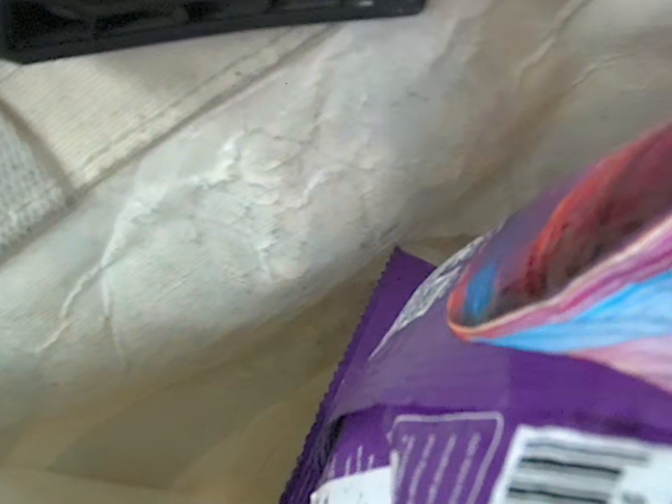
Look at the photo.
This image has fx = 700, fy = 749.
Input: How far from the point at x=35, y=114 is the point at x=574, y=189 in inches? No need to be exact. Digits only.
Output: 4
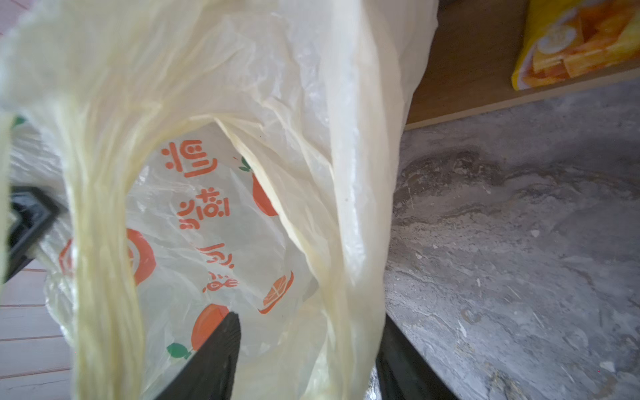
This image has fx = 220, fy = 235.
Input: How far from the point at x=469, y=288 is the point at x=472, y=187 in inches? No need to be exact. Digits only.
Output: 4
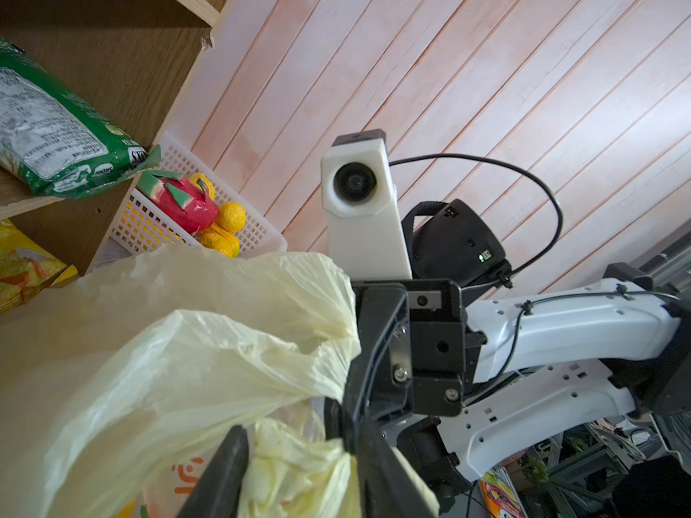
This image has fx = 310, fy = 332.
Input: How far from the point at x=68, y=238 is the point at x=165, y=188 in inches? No need to be exact. Digits only.
Output: 7
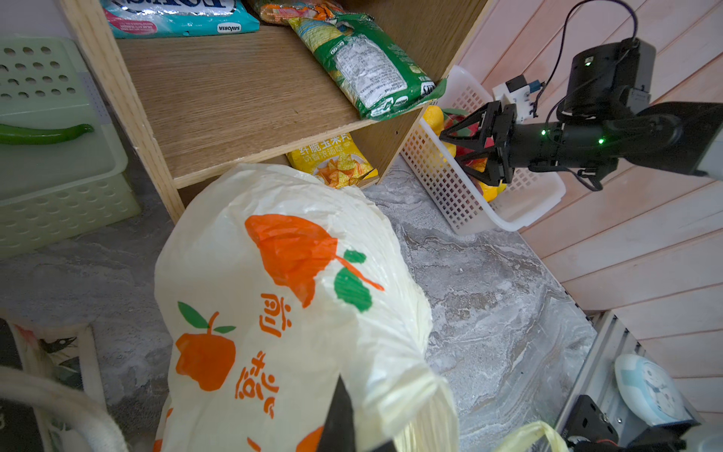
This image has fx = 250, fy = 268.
Input: How far from the point at x=171, y=74 is the point at x=605, y=408 in inches? No need to be exact. Digits only.
Output: 29
